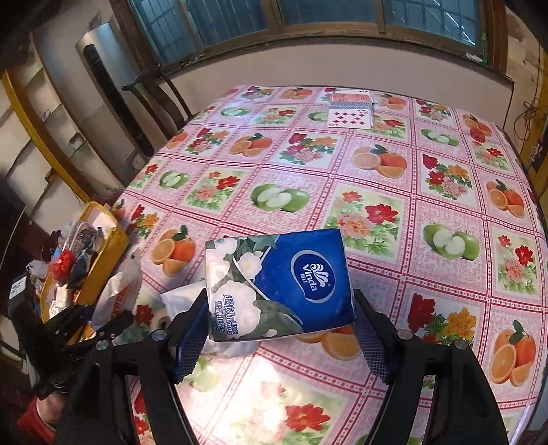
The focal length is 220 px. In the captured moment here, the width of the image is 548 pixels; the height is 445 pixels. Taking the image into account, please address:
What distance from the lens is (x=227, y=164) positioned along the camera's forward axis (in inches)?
15.42

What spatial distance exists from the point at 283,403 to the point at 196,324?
0.155 m

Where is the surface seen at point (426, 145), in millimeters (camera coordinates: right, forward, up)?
(275, 302, 144)

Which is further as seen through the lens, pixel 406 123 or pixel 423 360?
pixel 406 123

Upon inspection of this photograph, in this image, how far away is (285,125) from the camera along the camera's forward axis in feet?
1.404

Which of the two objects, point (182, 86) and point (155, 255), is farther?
point (182, 86)

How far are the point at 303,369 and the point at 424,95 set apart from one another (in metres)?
1.303

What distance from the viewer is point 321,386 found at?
15.6 cm

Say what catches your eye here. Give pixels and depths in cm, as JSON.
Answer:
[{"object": "blue tissue pack", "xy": [279, 284], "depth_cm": 9.6}]

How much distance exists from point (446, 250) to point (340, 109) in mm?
344

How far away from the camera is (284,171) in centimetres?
33.7

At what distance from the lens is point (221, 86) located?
134.0 centimetres

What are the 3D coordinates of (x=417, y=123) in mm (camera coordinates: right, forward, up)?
(299, 346, 214)

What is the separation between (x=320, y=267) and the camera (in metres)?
0.100

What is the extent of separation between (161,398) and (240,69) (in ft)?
5.208

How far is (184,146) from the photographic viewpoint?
0.466m

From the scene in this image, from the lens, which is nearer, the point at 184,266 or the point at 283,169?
the point at 184,266

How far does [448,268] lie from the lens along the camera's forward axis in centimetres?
18.2
